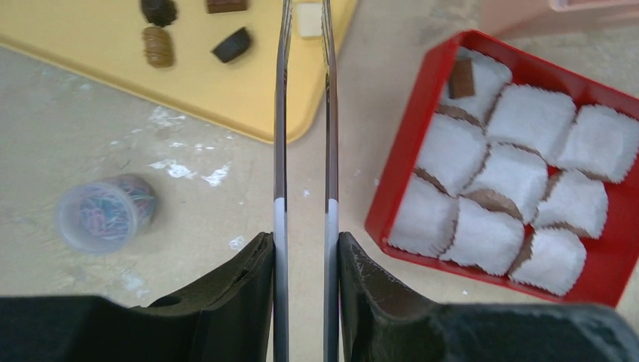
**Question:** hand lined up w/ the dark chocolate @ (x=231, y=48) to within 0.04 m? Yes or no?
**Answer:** no

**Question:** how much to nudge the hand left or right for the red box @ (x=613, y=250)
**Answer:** right 0.30 m

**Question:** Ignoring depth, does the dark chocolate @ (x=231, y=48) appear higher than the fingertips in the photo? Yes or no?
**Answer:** yes

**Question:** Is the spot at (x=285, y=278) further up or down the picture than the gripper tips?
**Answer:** down

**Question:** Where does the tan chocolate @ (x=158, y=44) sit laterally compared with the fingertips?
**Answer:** left 0.13 m

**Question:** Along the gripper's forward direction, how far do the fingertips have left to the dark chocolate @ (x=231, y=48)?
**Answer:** approx. 0.19 m

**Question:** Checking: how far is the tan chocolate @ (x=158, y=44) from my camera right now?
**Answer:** approx. 0.27 m

